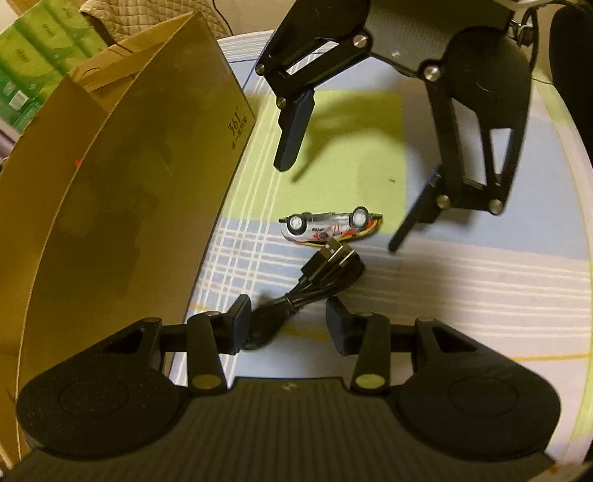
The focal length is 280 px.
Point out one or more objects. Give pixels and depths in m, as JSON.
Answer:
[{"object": "car", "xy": [330, 227], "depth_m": 0.172}]

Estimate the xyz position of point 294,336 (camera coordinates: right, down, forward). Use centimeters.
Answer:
(-0.1, 6.4, 18.0)

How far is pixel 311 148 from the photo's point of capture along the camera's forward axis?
22.9 centimetres

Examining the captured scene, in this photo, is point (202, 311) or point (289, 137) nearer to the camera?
point (289, 137)

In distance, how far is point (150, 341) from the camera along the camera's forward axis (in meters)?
0.07

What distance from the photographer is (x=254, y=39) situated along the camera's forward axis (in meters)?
0.33

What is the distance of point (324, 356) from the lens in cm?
17.0

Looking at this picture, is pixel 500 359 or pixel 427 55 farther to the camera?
pixel 427 55

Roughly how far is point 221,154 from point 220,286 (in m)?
0.10

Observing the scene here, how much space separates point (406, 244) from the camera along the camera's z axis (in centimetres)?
18.2

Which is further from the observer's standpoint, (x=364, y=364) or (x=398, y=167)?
(x=398, y=167)

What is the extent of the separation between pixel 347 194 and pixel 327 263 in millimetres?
65

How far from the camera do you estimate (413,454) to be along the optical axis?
0.04 metres

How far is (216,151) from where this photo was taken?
0.20 meters

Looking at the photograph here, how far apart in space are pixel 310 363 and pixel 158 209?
0.14m

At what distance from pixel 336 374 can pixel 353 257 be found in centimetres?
7.7

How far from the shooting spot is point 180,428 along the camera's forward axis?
43 mm

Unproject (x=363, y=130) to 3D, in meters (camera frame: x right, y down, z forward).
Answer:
(0.058, -0.095, 0.223)
